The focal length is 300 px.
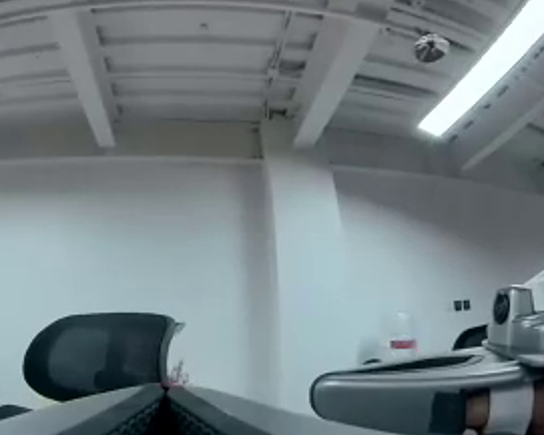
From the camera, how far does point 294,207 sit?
90.11 inches

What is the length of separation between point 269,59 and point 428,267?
83.17 inches

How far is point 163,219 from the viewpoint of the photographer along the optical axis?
2.192m

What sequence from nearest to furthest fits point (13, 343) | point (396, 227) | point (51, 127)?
point (13, 343), point (51, 127), point (396, 227)

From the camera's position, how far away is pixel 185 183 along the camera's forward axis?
2.355 meters

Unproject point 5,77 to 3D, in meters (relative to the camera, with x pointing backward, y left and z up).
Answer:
(-1.583, 1.874, 1.148)

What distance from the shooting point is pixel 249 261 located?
2.279 m

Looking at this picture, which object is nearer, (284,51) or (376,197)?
(284,51)

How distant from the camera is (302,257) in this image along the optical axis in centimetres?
215.1

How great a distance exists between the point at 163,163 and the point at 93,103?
76.2 cm

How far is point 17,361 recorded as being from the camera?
1461 mm

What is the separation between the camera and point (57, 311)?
1.697m

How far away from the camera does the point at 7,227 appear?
1764 millimetres

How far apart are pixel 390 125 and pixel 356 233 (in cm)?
108.3

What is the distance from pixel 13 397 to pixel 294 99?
3.133m

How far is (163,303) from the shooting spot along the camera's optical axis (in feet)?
6.474

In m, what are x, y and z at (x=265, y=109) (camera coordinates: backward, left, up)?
(-2.495, 0.021, 0.882)

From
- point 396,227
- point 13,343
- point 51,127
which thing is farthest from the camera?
point 396,227

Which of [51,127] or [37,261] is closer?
[37,261]

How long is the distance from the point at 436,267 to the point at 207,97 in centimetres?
240.2

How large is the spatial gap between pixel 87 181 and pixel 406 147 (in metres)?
2.951

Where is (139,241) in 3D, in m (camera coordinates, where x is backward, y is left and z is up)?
(-2.076, 0.958, -0.172)
